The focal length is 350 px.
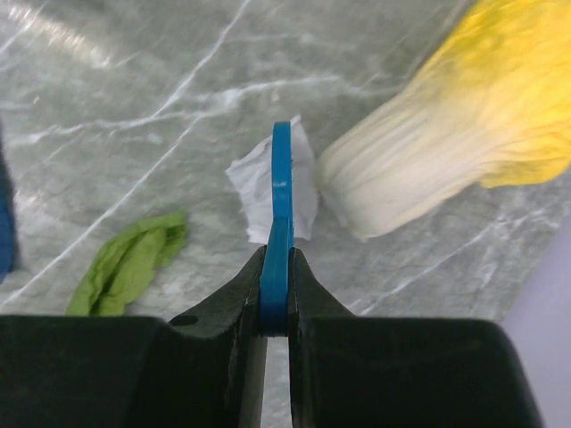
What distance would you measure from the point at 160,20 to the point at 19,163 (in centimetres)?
11.8

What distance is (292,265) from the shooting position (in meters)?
0.117

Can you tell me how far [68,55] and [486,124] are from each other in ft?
0.805

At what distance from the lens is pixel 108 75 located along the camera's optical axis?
0.206 meters

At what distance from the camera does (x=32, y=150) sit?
0.204 meters

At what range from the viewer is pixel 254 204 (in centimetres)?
25.5

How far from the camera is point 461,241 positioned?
0.335 meters

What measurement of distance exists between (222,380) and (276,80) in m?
0.217

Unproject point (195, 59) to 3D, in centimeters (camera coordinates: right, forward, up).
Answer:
(-6.0, 21.9, 9.6)

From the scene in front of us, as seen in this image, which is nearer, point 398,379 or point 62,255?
point 398,379

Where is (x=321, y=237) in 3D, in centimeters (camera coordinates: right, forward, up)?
(2.4, 28.3, -2.1)

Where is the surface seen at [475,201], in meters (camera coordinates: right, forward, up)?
(0.172, 0.327, 0.009)

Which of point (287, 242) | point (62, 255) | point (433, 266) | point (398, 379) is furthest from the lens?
point (433, 266)

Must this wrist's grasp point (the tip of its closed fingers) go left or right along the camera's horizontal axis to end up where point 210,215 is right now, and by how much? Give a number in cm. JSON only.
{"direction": "left", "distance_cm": 5.3}

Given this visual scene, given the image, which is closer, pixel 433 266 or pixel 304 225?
pixel 304 225

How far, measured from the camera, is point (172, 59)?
8.47 inches

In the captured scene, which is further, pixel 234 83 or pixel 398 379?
pixel 234 83

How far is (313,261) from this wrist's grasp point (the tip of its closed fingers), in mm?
142

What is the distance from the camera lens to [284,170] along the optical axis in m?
0.163

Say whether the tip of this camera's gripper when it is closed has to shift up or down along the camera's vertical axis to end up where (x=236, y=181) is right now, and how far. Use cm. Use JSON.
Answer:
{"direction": "up", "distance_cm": 4.0}

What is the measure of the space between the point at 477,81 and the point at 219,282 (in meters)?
0.218

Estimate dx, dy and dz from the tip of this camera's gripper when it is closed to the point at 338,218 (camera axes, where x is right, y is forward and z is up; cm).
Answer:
(3.6, 8.2, 1.4)

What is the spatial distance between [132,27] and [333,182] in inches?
5.91

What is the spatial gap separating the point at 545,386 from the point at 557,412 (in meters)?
0.023

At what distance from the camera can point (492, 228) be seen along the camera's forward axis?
0.344 meters

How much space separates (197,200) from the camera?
24.3cm

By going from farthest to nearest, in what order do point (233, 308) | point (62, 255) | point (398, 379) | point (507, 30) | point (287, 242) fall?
1. point (62, 255)
2. point (507, 30)
3. point (287, 242)
4. point (233, 308)
5. point (398, 379)
